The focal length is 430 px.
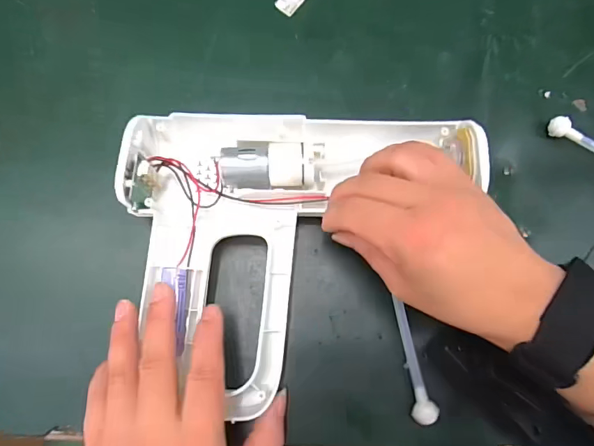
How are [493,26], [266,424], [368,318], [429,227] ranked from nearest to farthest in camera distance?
[429,227] < [266,424] < [368,318] < [493,26]

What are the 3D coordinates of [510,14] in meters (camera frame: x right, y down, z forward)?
(0.159, -0.155, 0.318)

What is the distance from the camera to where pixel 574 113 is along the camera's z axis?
0.314 m

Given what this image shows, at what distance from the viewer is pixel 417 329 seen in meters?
0.274

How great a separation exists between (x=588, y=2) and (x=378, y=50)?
169 millimetres

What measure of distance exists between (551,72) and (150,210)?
0.300m

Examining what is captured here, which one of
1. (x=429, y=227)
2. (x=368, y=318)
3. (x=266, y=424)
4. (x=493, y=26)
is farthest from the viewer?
(x=493, y=26)

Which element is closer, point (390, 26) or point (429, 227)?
point (429, 227)

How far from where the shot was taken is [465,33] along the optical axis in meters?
0.315

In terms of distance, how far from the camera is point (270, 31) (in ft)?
1.054

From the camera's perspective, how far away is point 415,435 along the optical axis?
263 millimetres

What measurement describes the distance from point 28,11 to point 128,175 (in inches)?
7.15

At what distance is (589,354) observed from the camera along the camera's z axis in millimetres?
195

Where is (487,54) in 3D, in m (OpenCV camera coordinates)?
(0.138, -0.122, 0.311)

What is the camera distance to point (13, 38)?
312 millimetres

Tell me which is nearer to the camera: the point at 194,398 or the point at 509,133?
the point at 194,398

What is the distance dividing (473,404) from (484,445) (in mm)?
25

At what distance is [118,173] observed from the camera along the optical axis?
23.9 cm

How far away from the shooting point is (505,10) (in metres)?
0.318

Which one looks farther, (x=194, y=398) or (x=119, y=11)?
(x=119, y=11)

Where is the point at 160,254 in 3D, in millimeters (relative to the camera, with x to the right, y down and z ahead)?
(-83, 19, 260)

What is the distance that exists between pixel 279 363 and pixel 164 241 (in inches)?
4.05

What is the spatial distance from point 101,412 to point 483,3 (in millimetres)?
370
